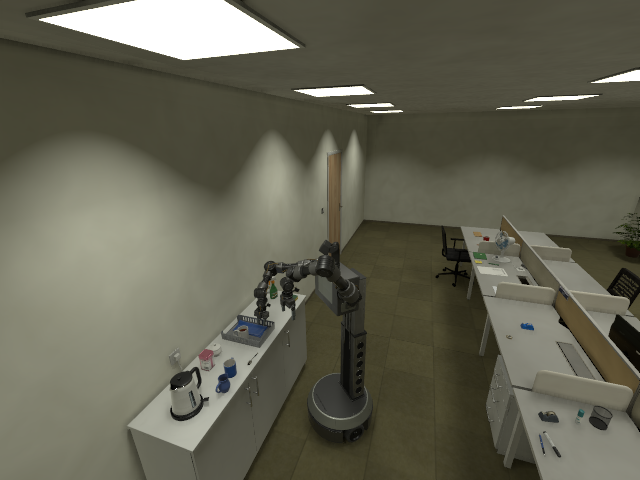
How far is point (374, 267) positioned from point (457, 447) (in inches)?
129.52

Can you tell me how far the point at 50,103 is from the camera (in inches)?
46.84

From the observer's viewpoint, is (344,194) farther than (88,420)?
Yes

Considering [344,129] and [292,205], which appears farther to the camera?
[344,129]

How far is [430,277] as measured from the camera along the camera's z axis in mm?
5055

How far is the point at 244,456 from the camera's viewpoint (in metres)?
2.084

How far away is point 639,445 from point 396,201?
21.251 ft

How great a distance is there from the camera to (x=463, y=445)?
238.0cm

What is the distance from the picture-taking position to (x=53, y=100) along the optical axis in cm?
119.8

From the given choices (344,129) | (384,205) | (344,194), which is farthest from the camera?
(384,205)

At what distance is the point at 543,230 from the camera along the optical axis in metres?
6.871

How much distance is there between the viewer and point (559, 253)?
12.485 ft

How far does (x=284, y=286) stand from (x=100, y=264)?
924 mm

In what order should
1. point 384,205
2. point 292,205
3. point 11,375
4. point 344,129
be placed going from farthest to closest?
point 384,205
point 344,129
point 292,205
point 11,375

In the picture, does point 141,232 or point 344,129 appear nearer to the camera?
point 141,232

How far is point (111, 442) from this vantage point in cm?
159.7

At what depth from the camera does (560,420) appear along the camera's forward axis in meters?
1.763

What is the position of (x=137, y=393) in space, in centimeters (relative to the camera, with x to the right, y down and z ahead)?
(-105.7, 88.9, 172.3)

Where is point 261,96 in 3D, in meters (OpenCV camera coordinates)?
(-0.522, -1.281, 2.657)

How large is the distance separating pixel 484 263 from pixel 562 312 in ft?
3.758

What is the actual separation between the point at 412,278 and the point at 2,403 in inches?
188.24

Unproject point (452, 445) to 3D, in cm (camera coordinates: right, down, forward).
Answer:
(106.1, 164.5, 238.1)

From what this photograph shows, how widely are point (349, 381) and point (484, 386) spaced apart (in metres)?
1.460
